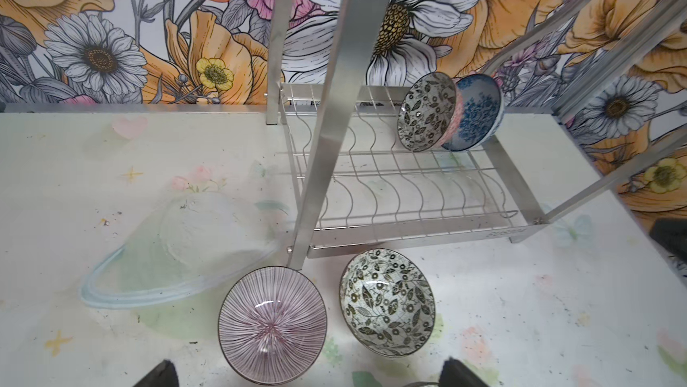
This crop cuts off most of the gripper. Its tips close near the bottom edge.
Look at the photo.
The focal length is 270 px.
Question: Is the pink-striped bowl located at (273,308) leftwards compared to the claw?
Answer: yes

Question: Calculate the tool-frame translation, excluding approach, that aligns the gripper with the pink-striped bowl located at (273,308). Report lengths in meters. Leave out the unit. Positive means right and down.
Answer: (-0.04, 0.15)

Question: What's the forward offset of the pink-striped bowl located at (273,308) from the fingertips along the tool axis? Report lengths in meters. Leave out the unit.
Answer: 0.19

